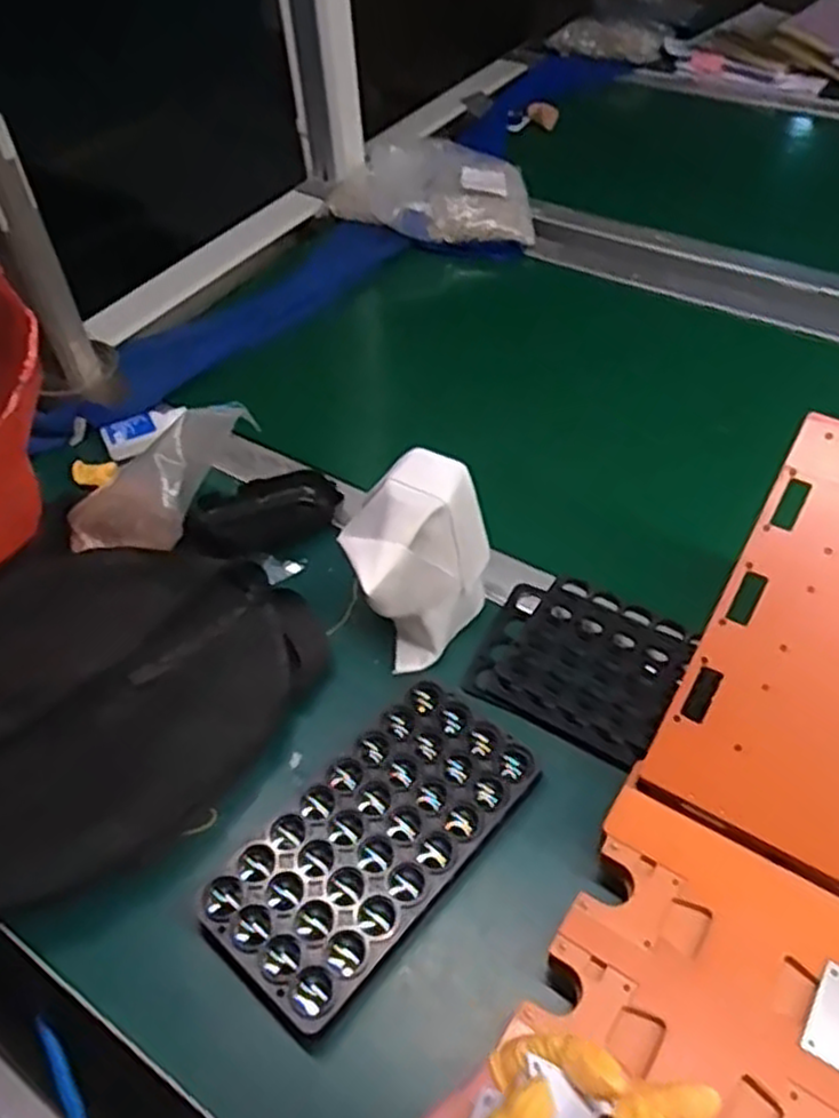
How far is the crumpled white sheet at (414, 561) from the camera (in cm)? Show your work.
Edge pixels: (387, 471), (458, 635)
True span ≈ 11.9 cm
Span in pixels = sqrt((458 - 387)^2 + (635 - 471)^2) = 179 px
Focal length ≈ 820 px
Depth = focal length * true span / span in pixels = 820 * 11.9 / 179 = 54.5 cm
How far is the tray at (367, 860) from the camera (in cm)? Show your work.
Edge pixels: (477, 714), (244, 980)
True span ≈ 20.5 cm
Span in pixels = sqrt((477 - 244)^2 + (980 - 714)^2) = 354 px
Depth = focal length * true span / span in pixels = 820 * 20.5 / 354 = 47.5 cm
